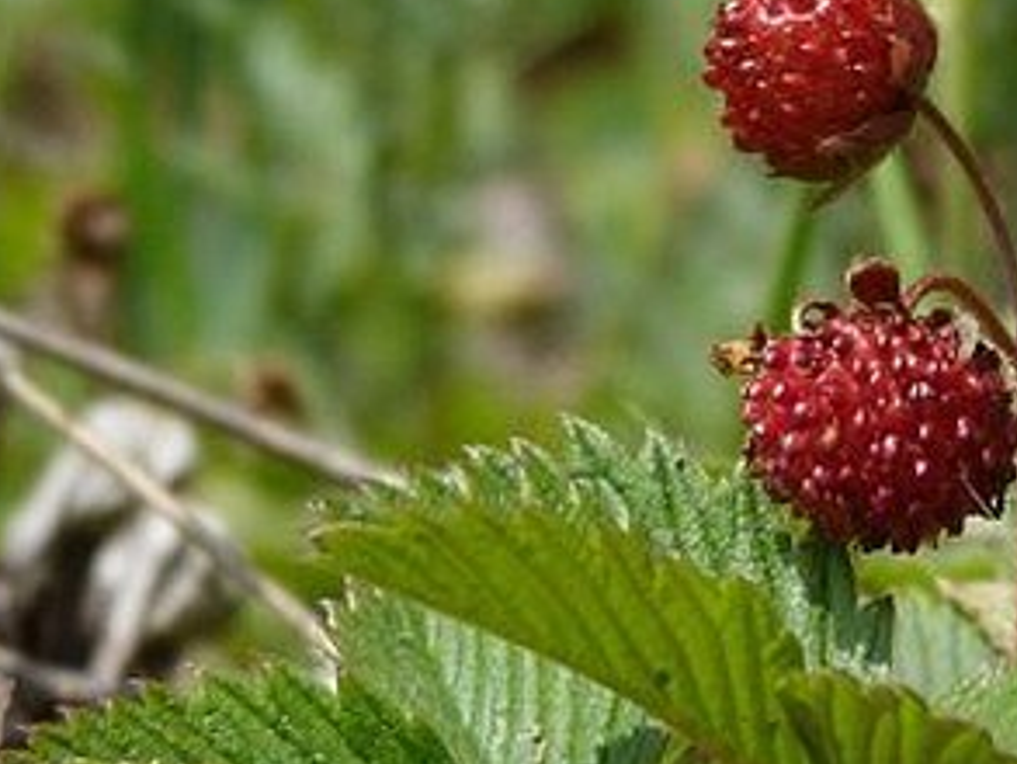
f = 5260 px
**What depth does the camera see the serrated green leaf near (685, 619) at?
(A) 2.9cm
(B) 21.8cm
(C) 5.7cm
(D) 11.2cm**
B

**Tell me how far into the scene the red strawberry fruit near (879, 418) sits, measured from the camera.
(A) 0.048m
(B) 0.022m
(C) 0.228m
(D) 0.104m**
C

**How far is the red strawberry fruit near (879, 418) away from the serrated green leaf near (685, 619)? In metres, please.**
0.016m.

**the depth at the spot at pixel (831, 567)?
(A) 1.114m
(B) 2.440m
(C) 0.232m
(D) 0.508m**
C

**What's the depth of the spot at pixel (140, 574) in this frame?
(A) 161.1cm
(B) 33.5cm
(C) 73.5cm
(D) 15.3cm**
B

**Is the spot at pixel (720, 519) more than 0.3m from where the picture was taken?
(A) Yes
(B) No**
B

